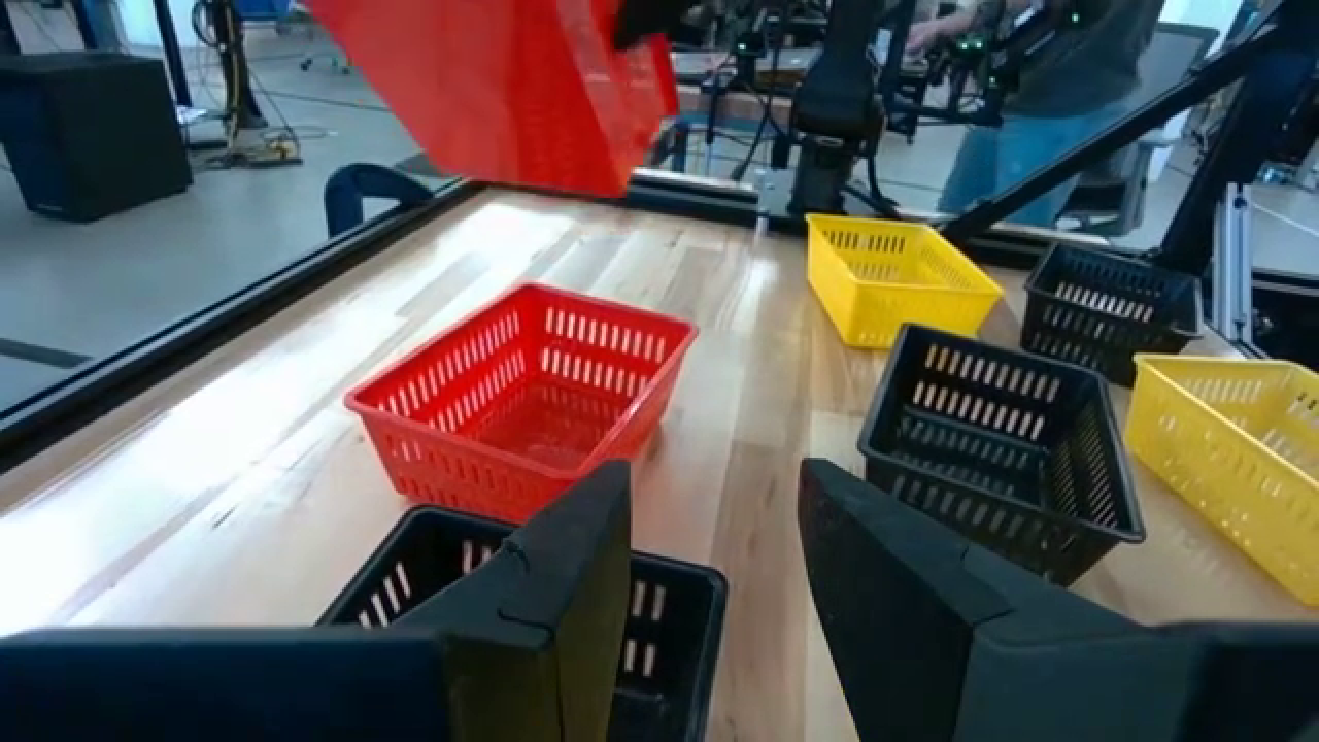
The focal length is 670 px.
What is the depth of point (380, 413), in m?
0.274
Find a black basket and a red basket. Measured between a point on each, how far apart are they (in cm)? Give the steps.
Black basket: at (1109, 316), depth ≈ 48.6 cm
Red basket: at (528, 394), depth ≈ 40.0 cm
Offset in the image plane ≈ 41.2 cm
Depth offset = 48.6 - 40.0 = 8.6 cm
Distance = √(offset in the image plane² + depth offset²) = √(41.2² + 8.6²) = 42.1 cm
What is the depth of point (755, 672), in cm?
25.4
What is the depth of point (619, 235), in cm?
66.0
